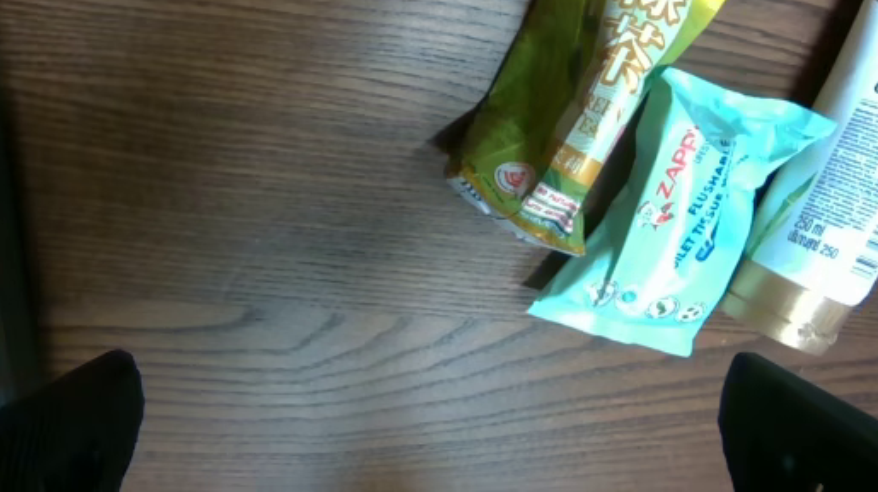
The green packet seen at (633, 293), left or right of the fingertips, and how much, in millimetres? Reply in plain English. 89 millimetres right, roughly.
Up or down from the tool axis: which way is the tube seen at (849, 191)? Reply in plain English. Shift down.
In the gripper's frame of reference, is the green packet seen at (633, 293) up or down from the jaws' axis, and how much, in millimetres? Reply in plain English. Go 69 millimetres down.
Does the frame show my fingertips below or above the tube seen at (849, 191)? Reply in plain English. The fingertips appear below the tube seen at (849, 191) in the frame.
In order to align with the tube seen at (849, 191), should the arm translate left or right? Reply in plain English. right
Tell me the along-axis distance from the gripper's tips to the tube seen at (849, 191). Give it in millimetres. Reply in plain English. 120 millimetres.
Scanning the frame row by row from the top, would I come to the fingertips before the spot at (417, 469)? Yes.
